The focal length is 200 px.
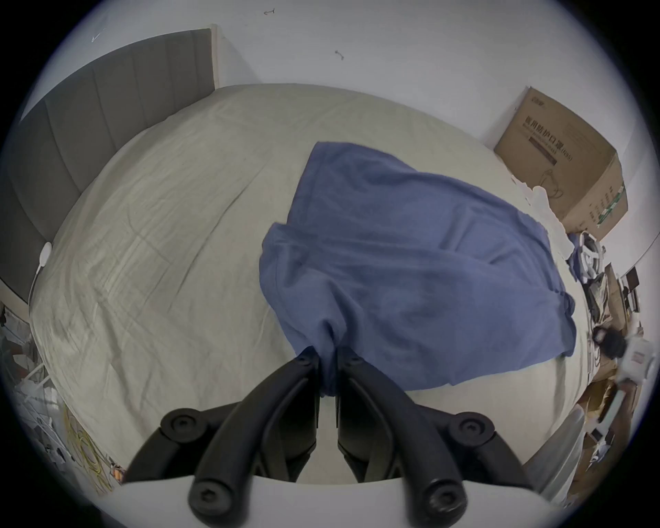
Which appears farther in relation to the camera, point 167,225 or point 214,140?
point 214,140

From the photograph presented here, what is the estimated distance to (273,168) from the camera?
0.804 ft

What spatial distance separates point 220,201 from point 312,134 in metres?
0.222

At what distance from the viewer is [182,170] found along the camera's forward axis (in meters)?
0.228

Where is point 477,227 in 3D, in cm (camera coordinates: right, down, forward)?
(23.1, -5.8, 24.5)

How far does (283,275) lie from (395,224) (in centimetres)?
14.4

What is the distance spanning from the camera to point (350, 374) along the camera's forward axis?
0.076 meters

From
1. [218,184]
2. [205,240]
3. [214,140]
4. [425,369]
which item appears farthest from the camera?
[214,140]

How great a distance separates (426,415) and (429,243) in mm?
198

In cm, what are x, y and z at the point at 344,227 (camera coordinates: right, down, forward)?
(1.5, -4.0, 20.5)

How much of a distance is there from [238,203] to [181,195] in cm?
9.6

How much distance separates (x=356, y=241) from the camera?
0.635 feet

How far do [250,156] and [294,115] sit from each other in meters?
0.212

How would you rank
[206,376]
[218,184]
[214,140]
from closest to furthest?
[206,376]
[218,184]
[214,140]

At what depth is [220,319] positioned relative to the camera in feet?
0.468

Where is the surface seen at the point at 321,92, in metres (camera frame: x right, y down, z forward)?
(-0.033, -0.640, 0.539)

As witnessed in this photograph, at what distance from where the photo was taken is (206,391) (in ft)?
0.364

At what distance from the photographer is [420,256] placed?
19.1cm

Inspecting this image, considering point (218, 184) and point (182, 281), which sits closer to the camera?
point (182, 281)

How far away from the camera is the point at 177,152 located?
0.256m

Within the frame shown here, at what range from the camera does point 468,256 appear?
0.662 feet

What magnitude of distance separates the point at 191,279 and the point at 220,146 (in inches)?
10.12

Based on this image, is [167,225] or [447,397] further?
[167,225]
